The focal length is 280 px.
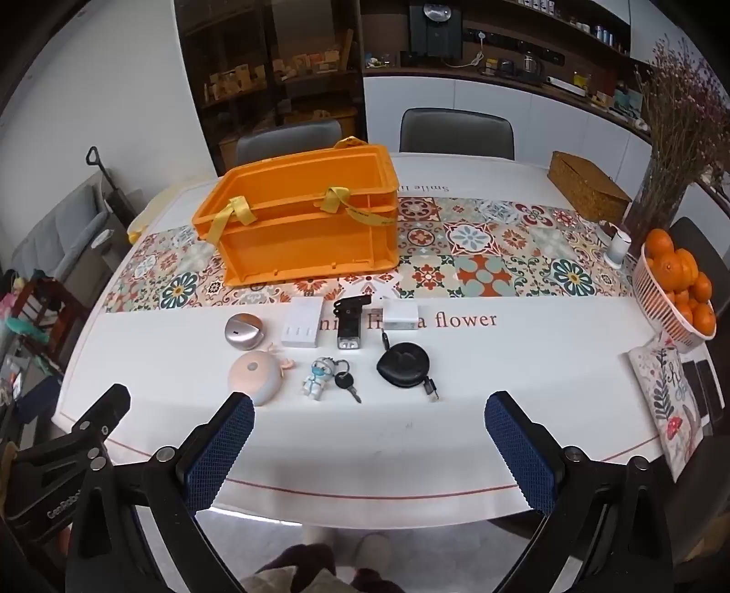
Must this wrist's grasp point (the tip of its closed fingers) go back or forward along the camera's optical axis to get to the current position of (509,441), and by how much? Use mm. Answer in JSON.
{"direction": "back", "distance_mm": 43}

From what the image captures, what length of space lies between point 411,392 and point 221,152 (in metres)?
1.588

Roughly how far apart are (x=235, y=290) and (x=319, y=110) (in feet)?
4.336

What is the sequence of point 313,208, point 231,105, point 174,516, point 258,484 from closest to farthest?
point 174,516
point 258,484
point 313,208
point 231,105

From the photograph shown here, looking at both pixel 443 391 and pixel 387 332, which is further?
pixel 387 332

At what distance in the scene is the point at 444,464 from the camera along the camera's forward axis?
260 millimetres

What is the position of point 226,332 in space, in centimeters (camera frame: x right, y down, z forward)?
(-19.8, 2.5, 35.2)

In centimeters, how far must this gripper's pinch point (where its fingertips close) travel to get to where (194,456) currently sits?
8.4

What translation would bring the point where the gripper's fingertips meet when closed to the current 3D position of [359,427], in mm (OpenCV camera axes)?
(-12, 88, 164)

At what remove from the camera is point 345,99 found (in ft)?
4.439

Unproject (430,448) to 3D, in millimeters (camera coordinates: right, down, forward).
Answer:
(66, 143, 273)

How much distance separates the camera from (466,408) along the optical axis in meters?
0.297

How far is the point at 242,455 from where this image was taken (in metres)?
0.273

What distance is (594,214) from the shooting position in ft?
1.628

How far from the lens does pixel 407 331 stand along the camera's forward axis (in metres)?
0.366

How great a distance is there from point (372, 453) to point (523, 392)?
0.195 metres

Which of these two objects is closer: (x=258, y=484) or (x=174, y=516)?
(x=174, y=516)

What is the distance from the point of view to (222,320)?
0.398 m

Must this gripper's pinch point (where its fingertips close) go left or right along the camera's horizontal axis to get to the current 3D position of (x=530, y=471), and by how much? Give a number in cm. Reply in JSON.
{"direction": "right", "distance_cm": 5.1}

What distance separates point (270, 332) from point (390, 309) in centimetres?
17.0

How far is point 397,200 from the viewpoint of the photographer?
0.340m

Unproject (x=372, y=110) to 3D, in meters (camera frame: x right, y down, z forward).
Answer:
(0.011, -0.880, 0.981)

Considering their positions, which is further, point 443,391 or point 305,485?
point 443,391

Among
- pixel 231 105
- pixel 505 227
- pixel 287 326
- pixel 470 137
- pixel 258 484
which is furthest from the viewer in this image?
pixel 231 105

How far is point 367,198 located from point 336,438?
28.2 cm

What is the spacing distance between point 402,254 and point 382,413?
0.869 ft

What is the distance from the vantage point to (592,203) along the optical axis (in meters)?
0.479
